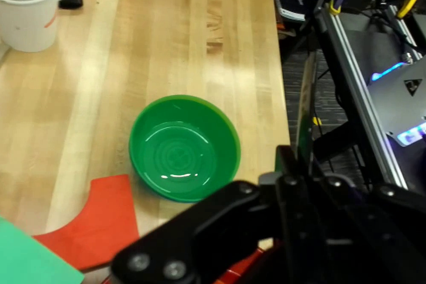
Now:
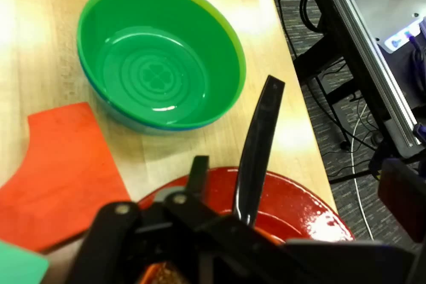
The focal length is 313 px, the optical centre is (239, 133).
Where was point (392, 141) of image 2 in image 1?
hidden
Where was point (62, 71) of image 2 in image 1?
[118, 147]
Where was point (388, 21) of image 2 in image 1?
[400, 120]
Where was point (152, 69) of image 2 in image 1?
[177, 152]
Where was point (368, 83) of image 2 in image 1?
[376, 172]
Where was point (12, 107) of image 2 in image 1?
[82, 168]
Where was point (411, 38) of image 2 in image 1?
[424, 135]
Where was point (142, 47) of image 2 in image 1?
[173, 136]
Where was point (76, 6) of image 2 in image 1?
[137, 102]
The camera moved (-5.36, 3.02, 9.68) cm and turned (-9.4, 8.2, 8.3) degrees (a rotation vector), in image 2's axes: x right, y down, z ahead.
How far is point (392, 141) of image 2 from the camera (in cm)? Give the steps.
In image 1: hidden, so can't triangulate
Depth ≈ 59.1 cm
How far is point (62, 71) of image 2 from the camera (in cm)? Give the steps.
In image 1: (118, 147)
Lens distortion: small
Without the rotation = (118, 147) rotated by (9.4, -8.2, -8.3) degrees = (63, 117)
Shift in y = 117 - 71 = 46 px
Pixels from centre = 117 - 133 = -16 px
Depth = (focal length · move down - pixels from centre · move ahead) / shift = (313 · 3.02 - (-16) · 9.68) / 46 = (945.26 - (-154.88)) / 46 = 1100.14 / 46 = 23.9 cm
